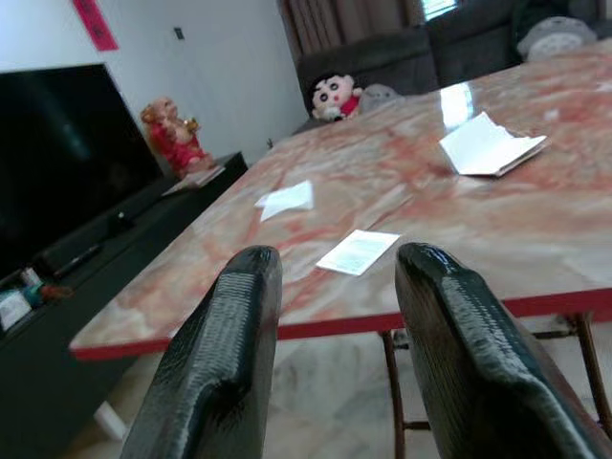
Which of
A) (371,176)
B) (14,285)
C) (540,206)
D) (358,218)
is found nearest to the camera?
(540,206)

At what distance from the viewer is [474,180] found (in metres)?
0.437

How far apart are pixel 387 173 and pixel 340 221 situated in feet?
0.454

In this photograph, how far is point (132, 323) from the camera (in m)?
0.414

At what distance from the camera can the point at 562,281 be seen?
256 mm

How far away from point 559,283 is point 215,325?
0.875 feet

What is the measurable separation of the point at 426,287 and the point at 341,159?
648 mm

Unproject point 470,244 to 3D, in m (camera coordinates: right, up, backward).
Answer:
(0.138, -0.012, -0.328)

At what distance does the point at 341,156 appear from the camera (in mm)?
722

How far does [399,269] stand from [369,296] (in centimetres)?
21.8

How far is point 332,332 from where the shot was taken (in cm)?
30.9

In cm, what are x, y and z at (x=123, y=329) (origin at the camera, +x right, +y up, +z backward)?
(-19.5, -10.6, -41.0)

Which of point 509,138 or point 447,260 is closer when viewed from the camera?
point 447,260

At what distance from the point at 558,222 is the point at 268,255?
31.2 cm

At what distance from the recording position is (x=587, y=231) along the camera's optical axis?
29.1cm

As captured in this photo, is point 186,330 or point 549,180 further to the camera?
point 549,180

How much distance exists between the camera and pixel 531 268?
0.278 metres

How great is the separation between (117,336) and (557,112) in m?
0.627

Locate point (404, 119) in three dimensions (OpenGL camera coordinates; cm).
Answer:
(20.4, 23.3, -81.3)

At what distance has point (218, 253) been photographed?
20.02 inches

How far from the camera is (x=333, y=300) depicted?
0.325 m

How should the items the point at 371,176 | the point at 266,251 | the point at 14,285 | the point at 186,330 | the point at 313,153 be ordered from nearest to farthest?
the point at 186,330
the point at 266,251
the point at 371,176
the point at 313,153
the point at 14,285
